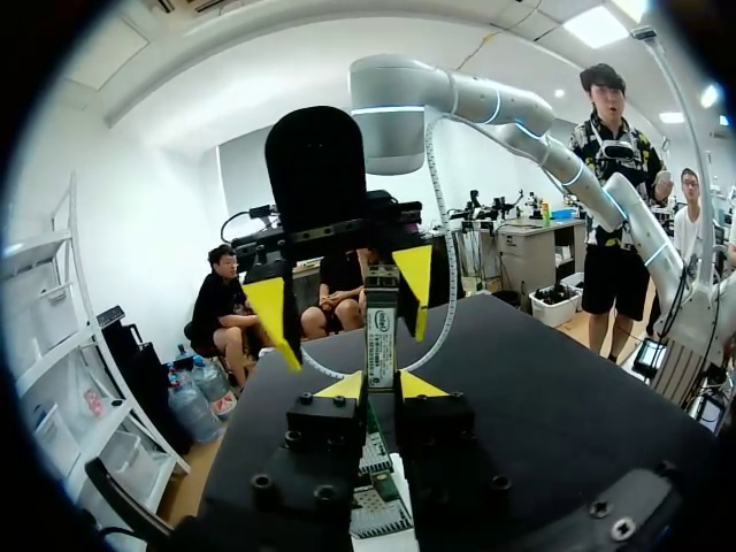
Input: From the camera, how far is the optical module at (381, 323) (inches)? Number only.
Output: 4.0
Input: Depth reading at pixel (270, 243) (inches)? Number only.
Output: 6.1
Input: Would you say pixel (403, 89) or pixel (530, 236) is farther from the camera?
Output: pixel (530, 236)
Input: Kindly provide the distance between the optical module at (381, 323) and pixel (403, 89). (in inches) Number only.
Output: 11.4
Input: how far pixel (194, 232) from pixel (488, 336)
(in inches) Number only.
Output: 119.6
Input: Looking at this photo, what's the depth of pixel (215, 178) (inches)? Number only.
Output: 93.0
